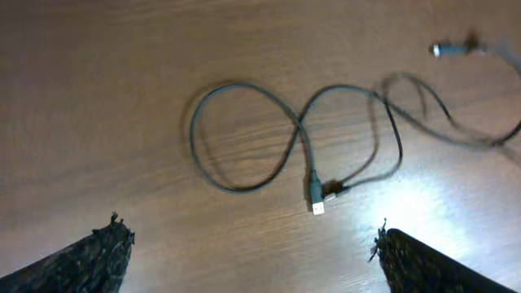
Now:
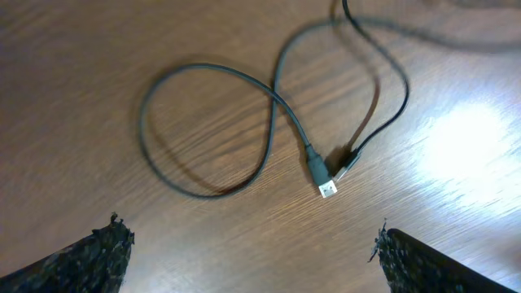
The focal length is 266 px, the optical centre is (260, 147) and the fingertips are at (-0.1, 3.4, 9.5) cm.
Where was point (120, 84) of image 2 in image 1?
[186, 81]
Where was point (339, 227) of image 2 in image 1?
[317, 242]
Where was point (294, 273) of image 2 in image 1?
[272, 272]
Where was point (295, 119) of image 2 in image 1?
[310, 148]
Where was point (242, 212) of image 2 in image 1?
[247, 210]
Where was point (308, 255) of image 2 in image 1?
[287, 259]
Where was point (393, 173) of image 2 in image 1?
[366, 210]
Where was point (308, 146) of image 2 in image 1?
[313, 171]
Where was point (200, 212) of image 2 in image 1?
[213, 201]
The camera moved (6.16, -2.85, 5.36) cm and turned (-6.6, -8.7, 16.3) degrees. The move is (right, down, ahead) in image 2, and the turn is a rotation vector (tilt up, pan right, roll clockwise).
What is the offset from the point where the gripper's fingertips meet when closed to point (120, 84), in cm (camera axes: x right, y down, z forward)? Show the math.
In image 1: (186, 81)
Lens distortion: small
Corrected for the turn = (186, 81) rotated by (6.6, 8.7, -16.3) degrees = (206, 69)
Parallax in x = 206 − 120 = 86 px
Pixels from centre = 206 − 260 = -54 px
Depth = (focal length × move right − pixels from centre × move ahead) ÷ parallax = (266 × 6.16 − (-54) × 5.36) ÷ 86 = (1638.56 − (-289.44)) ÷ 86 = 1928 ÷ 86 = 22.4 cm
Right of the camera = (x − centre x) × depth ÷ focal length = (120 − 260) × 22.4 ÷ 266 = -11.8 cm
Down from the camera = (y − centre y) × depth ÷ focal length = (84 − 147) × 22.4 ÷ 266 = -5.3 cm
Offset = (right, down, depth) − fingertips = (-11.8, -5.3, 22.4) − (-0.1, 3.4, 9.5) = (-11.7, -8.7, 12.9) cm
Would closing now pinch that exact spot? no
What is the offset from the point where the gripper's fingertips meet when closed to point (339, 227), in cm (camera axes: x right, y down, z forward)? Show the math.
In image 1: (317, 242)
Lens distortion: small
Corrected for the turn = (317, 242) rotated by (6.6, 8.7, -16.3) degrees = (379, 187)
Parallax in x = 379 − 339 = 40 px
Pixels from centre = 379 − 260 = 119 px
Depth = (focal length × move right − pixels from centre × move ahead) ÷ parallax = (266 × 6.16 − 119 × 5.36) ÷ 40 = (1638.56 − 637.84) ÷ 40 = 1000.72 ÷ 40 = 25.0 cm
Right of the camera = (x − centre x) × depth ÷ focal length = (339 − 260) × 25.0 ÷ 266 = 7.4 cm
Down from the camera = (y − centre y) × depth ÷ focal length = (227 − 147) × 25.0 ÷ 266 = 7.5 cm
Offset = (right, down, depth) − fingertips = (7.4, 7.5, 25.0) − (-0.1, 3.4, 9.5) = (7.5, 4.1, 15.5) cm
Would closing now pinch that exact spot? no
